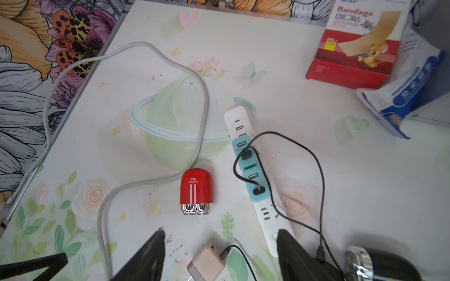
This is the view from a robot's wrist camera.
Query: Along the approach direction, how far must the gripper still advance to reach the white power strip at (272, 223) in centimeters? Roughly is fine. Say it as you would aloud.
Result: ten centimetres
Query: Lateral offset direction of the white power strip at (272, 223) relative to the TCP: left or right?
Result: right
